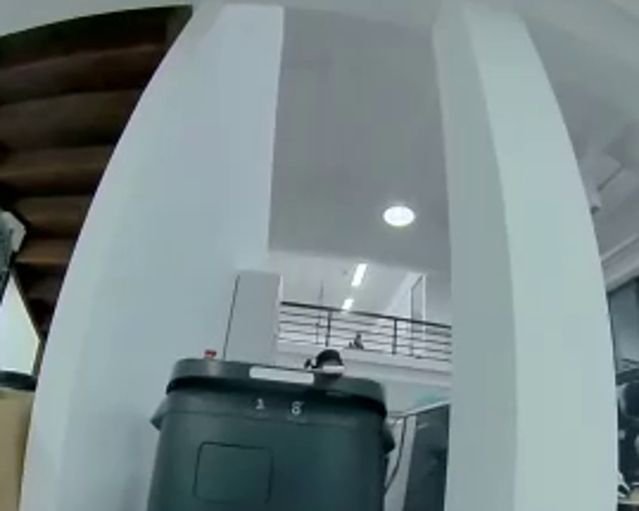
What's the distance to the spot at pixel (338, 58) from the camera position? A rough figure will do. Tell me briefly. Seen from the camera, the spot at pixel (338, 58) lies at a depth of 4.39 meters.
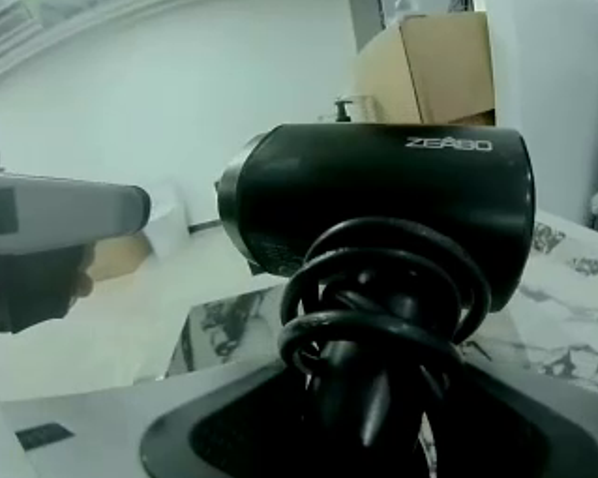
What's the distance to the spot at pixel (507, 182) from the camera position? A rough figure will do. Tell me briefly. Seen from the camera, the spot at pixel (507, 182) lies at a depth of 0.08 meters.
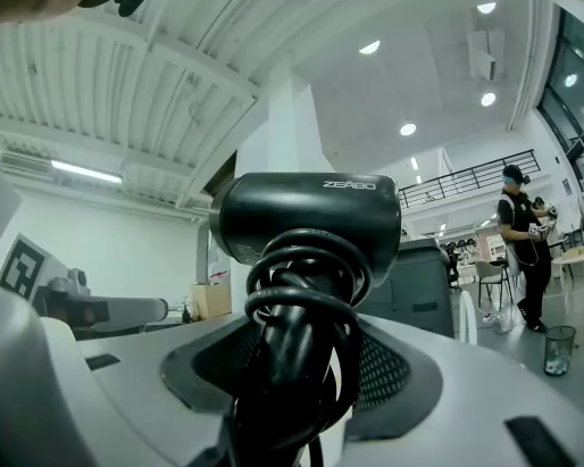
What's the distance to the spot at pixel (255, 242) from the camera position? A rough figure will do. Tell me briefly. Seen from the camera, the spot at pixel (255, 242) lies at a depth of 0.11 meters.
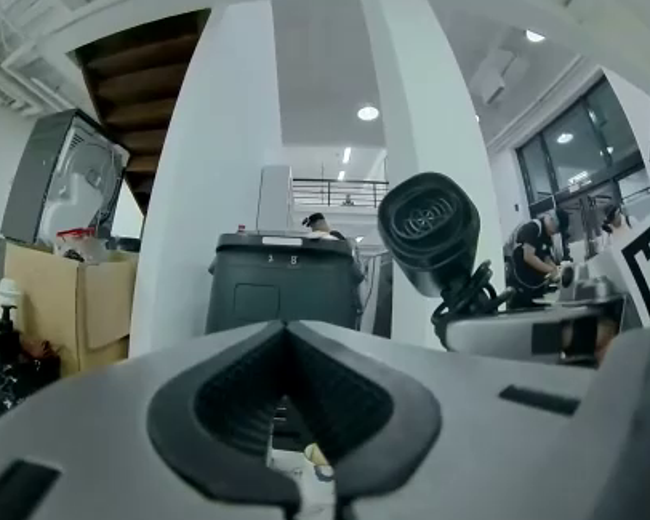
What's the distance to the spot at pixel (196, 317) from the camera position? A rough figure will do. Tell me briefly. Seen from the camera, the spot at pixel (196, 317) lies at a depth of 1.00 meters.
